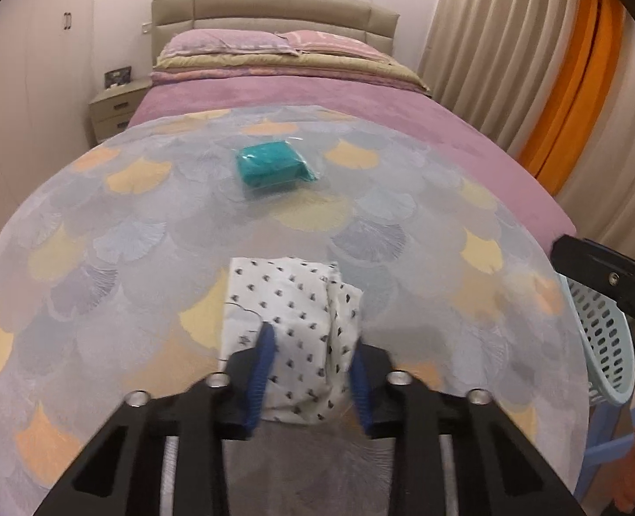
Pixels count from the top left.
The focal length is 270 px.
- How far away does pixel (489, 337) sit from the point where this was shot, in centimetres? Round it. Digits only.
= 15
- Say how far pixel (228, 182) is from pixel (157, 64). Measure in centimetres. Round it. Digits only.
= 136
- What's the camera's distance to pixel (117, 308), in centimetres? Round it. Digits only.
= 12
